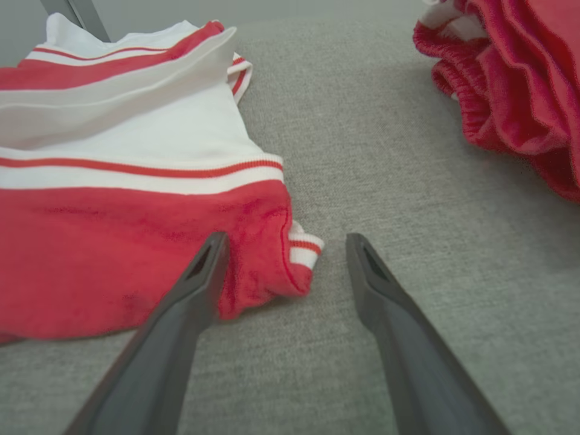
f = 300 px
### Are the camera and the point at <549, 405> separated by more than 48 millimeters?
yes

### Are the camera and the point at <170, 212> separated by more than 60 millimeters?
yes

### Are the camera and the point at <119, 298> separated by more than 170 millimeters?
no

### Are the camera and the point at <28, 345> separated by more than 200 millimeters?
no

### Are the camera and the point at <7, 223> separated by more than 200 millimeters?
no

### Are the camera and the point at <471, 247> separated by more than 53 millimeters?
yes

